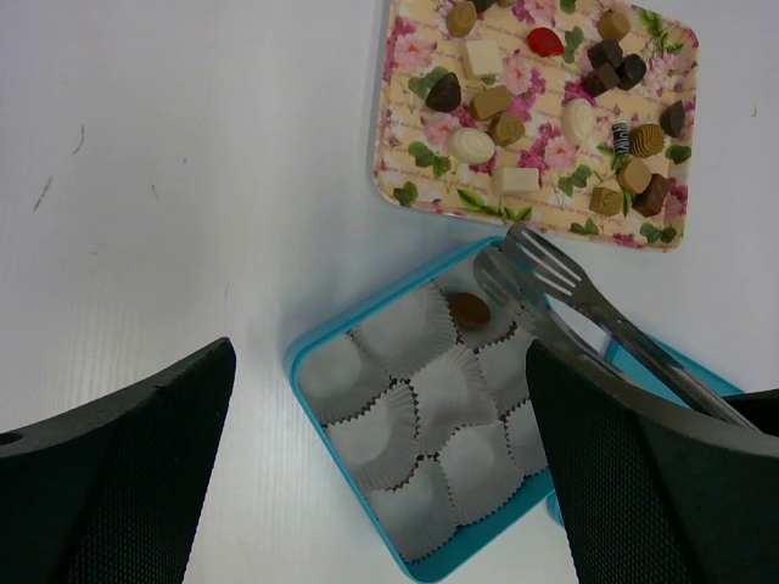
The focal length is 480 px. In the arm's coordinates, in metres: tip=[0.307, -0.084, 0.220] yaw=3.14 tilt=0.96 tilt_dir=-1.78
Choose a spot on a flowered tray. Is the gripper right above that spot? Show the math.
Flowered tray: pixel (402, 183)
Spot straight below the gripper: (306, 335)
Error right in the image ≈ 0.074 m
Error up in the image ≈ 0.114 m
Image right, in the arm's axes = (cos(yaw), sin(yaw)) = (cos(3.14), sin(3.14)) = (-1.000, 0.002)
Image up, in the arm's axes = (-sin(yaw), cos(yaw)) = (-0.002, -1.000)
Move = error right × image right + error up × image up = 0.074 × (-1.000, 0.002) + 0.114 × (-0.002, -1.000) = (-0.074, -0.114) m
New position = tip + move = (0.307, -0.084) + (-0.074, -0.114) = (0.233, -0.198) m
Length of the move = √((-0.074)² + (-0.114)²) = 0.136 m
Lined up (within 0.02 m)? 0.136 ≥ 0.02, so no
